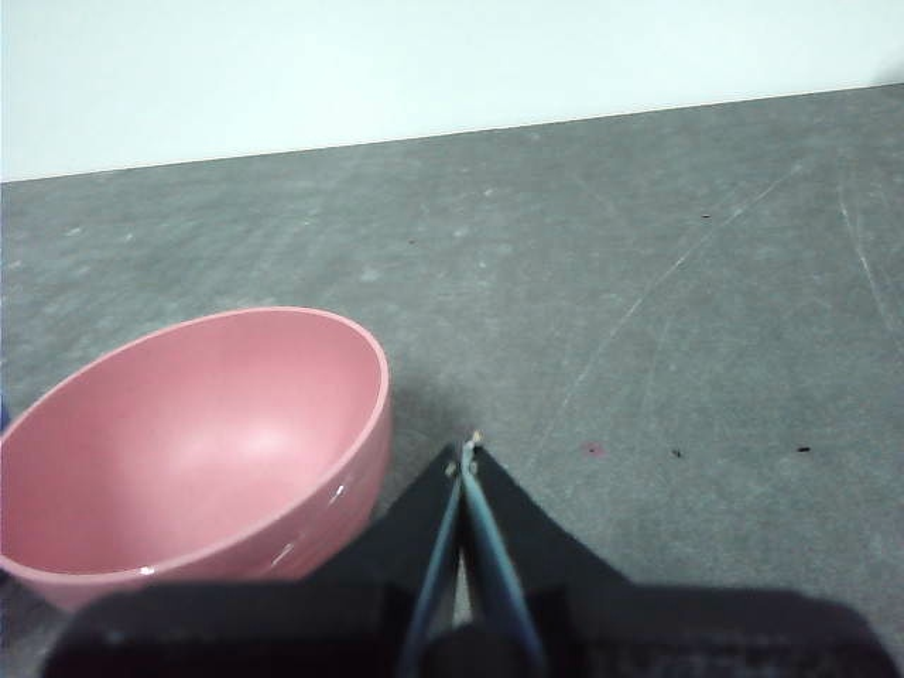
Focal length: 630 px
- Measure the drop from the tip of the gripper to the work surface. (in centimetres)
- about 11.9 centimeters
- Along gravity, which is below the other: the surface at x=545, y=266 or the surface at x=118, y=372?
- the surface at x=545, y=266
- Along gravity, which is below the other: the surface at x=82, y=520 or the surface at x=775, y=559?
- the surface at x=775, y=559
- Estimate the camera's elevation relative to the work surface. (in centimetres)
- about 21.5 centimeters
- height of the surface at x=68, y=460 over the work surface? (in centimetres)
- about 6.1 centimeters
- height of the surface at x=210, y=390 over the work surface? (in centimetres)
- about 5.1 centimeters
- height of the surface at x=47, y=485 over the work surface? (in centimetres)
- about 6.2 centimeters
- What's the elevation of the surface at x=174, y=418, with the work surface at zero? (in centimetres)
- about 4.7 centimeters
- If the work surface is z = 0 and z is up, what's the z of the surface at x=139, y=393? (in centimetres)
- about 6.2 centimeters
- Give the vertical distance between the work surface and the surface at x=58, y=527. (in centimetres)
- about 5.3 centimeters
